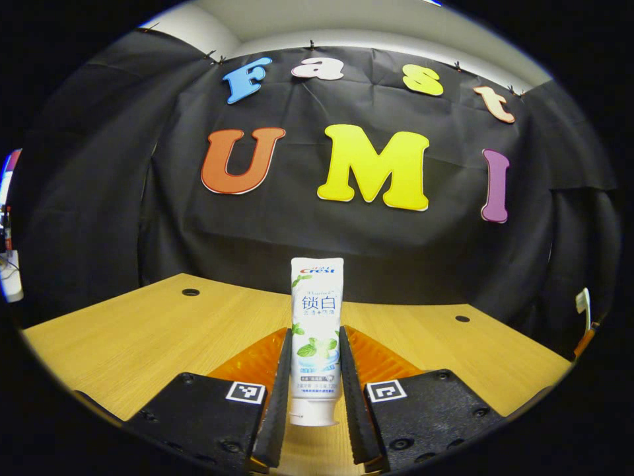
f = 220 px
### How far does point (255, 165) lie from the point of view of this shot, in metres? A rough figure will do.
0.63m

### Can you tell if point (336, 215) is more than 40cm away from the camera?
yes

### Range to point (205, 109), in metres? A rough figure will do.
0.62m

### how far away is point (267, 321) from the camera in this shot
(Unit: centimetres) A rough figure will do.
42cm

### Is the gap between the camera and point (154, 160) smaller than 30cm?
no

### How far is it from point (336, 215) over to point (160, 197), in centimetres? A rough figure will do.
63cm

